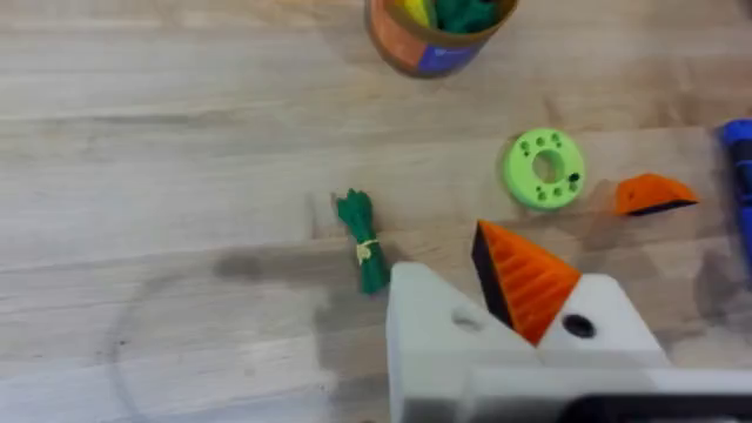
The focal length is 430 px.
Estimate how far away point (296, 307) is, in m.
0.416
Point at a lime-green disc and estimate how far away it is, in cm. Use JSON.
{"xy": [544, 142], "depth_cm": 46.8}
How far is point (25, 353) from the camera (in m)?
0.372
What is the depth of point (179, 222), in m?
0.410
